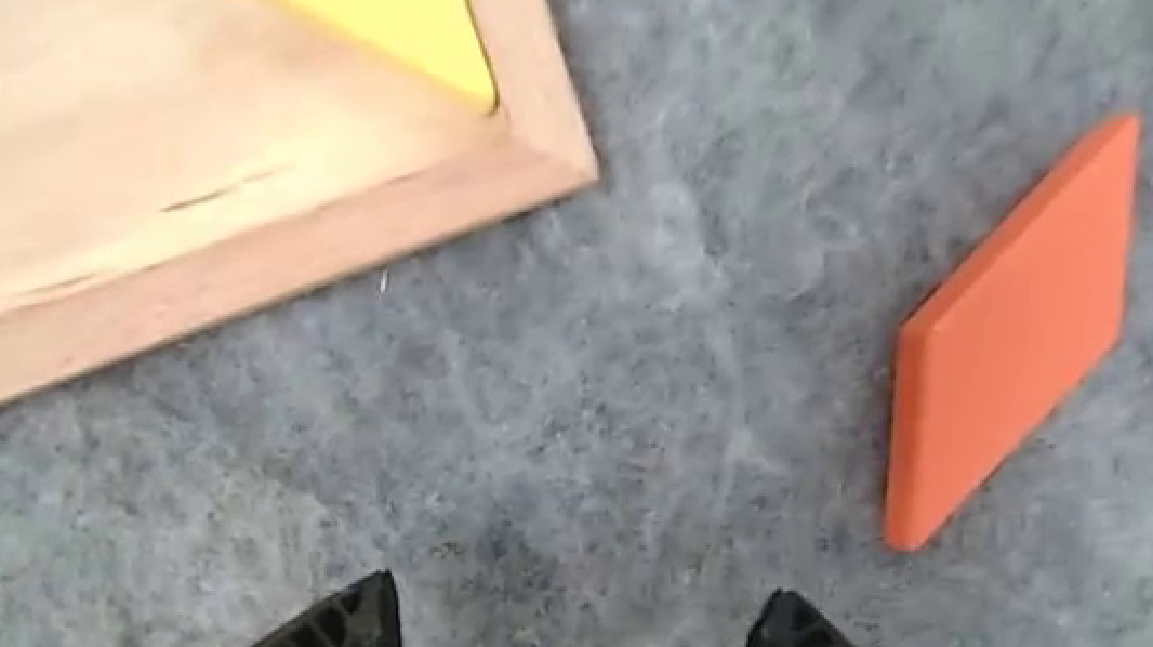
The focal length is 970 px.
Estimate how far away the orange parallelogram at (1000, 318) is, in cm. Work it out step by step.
Physical span: about 2.8 cm
Edge pixels: (952, 272), (1074, 389)
Span in the image = sqrt((1074 - 952)^2 + (389 - 272)^2) = 169 px
Distance from the camera = focal length * physical span / span in the image = 970 * 2.8 / 169 = 16.1 cm
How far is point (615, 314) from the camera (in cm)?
14.9
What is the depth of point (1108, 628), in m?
0.17
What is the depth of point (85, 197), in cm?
13.3
